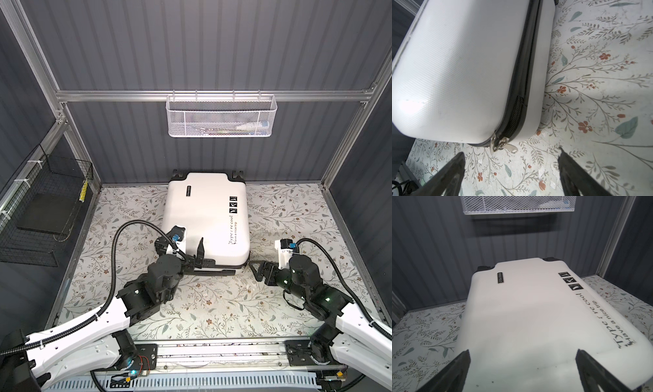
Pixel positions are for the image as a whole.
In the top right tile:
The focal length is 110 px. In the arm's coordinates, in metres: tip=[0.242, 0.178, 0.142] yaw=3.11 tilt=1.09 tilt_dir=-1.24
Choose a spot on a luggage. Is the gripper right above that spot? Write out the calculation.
Luggage: pixel (456, 67)
Going straight down, the gripper lands at: (553, 159)
Error right in the image ≈ -0.013 m
Error up in the image ≈ 0.059 m
Image right, in the arm's axes = (cos(yaw), sin(yaw)) = (cos(3.11), sin(3.11)) = (-1.000, 0.032)
Image up, in the arm's axes = (-sin(yaw), cos(yaw)) = (-0.032, -1.000)
Move = error right × image right + error up × image up = -0.013 × (-1.000, 0.032) + 0.059 × (-0.032, -1.000) = (0.011, -0.059) m
Goal = tip + move = (0.242, 0.178) + (0.011, -0.059) = (0.253, 0.119) m
Length of the move = √(0.011² + (-0.059)²) = 0.060 m
Lined up (within 0.02 m)? 0.060 ≥ 0.02, so no
